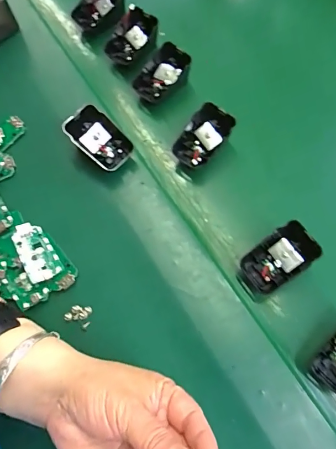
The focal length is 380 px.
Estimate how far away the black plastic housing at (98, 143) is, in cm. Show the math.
Edge pixels: (70, 115), (121, 166)
True size ~ 7.6 cm
Apparent size = sqrt((121 - 70)**2 + (166 - 115)**2) = 72 px
Depth = focal length * true size / apparent size = 380 * 7.6 / 72 = 40.1 cm
